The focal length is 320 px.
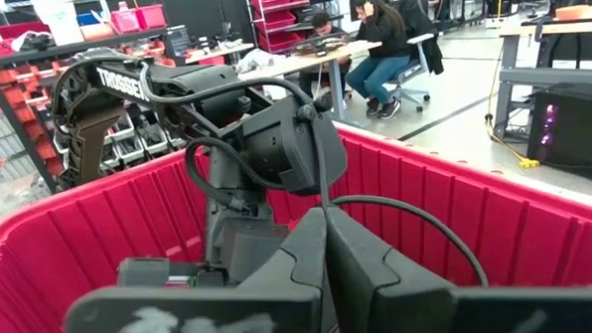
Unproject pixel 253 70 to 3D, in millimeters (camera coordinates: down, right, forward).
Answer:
(-808, -356, 2688)

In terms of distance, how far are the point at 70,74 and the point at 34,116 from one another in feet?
7.509

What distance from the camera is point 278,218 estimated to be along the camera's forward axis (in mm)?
570

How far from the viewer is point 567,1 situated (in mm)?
2041

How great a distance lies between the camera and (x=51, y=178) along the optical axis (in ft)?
7.518

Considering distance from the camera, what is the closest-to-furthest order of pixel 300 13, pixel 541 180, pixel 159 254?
pixel 159 254
pixel 541 180
pixel 300 13

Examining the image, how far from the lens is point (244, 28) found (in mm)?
4418

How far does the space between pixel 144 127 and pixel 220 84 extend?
2.182 metres

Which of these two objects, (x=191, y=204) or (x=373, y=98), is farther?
(x=373, y=98)

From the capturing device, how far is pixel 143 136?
2235mm

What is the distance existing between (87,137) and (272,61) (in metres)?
2.461

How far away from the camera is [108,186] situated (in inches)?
16.43

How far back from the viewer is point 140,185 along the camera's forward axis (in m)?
0.435

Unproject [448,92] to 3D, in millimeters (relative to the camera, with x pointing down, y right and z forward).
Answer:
(-810, 1676, 3545)

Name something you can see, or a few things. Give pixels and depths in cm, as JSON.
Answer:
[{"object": "person", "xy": [378, 39], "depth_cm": 302.9}]

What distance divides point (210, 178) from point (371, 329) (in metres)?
0.249

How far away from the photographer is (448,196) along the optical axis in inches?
12.34

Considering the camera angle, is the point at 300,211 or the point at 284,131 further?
the point at 300,211
